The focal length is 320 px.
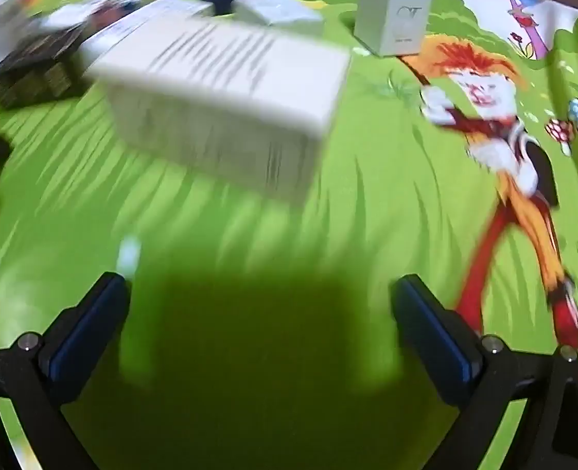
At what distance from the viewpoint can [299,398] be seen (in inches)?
3.98

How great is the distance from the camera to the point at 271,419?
0.097m

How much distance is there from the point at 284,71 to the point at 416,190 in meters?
0.084

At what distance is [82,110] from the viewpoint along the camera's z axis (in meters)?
0.151

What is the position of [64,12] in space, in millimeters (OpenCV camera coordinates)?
(-203, -193, 176)

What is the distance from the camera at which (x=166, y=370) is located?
0.330ft

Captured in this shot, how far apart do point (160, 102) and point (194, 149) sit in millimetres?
26

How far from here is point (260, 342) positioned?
109 mm

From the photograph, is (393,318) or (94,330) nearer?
(94,330)

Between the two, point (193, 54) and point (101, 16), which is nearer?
point (193, 54)

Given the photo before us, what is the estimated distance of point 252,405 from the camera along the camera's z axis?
9.8 centimetres

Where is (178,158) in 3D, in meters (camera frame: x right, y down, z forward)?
(-0.049, -0.033, 0.133)

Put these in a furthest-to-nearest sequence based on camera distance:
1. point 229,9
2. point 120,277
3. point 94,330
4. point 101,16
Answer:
1. point 229,9
2. point 101,16
3. point 120,277
4. point 94,330

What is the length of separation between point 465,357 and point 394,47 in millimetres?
203

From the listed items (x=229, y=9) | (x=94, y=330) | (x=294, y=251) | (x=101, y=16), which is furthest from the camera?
(x=229, y=9)

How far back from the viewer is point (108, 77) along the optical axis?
95 millimetres

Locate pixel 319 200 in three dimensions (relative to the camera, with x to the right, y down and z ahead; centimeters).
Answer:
(1.3, -1.5, 13.6)

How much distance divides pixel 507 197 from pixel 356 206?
0.304 feet

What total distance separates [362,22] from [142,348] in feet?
0.782

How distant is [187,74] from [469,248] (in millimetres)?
139

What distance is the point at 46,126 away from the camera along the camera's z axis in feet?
0.474

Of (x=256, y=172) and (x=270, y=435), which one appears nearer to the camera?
(x=270, y=435)

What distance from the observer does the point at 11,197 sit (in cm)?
12.1
